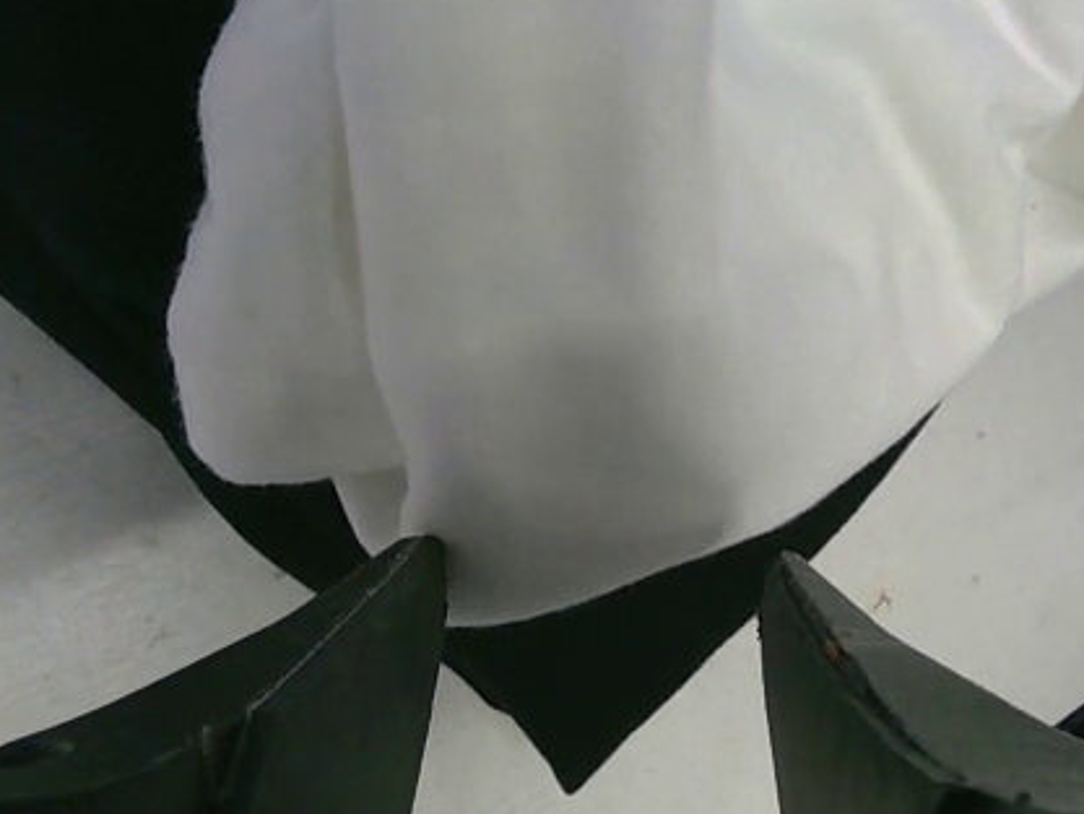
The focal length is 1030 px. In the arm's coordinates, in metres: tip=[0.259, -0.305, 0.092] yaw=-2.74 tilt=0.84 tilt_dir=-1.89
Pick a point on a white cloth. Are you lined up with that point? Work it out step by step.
White cloth: at (648, 146)
Going straight down, the gripper lands at: (599, 568)
Error right in the picture ≈ -0.007 m (as if seen from straight overhead; perspective puts the point's pixel right of the landing spot)
Error up in the picture ≈ 0.058 m
Picture right, in the arm's axes = (cos(yaw), sin(yaw)) = (cos(-2.74), sin(-2.74)) = (-0.920, -0.391)
Picture up, in the arm's axes = (-sin(yaw), cos(yaw)) = (0.391, -0.920)
Move = error right · picture right + error up · picture up = -0.007 · (-0.920, -0.391) + 0.058 · (0.391, -0.920) = (0.029, -0.051) m
Goal = tip + move = (0.259, -0.305) + (0.029, -0.051) = (0.288, -0.356) m
Distance to move = √(0.029² + (-0.051)²) = 0.059 m
Lined up (within 0.02 m)? 0.059 ≥ 0.02, so no
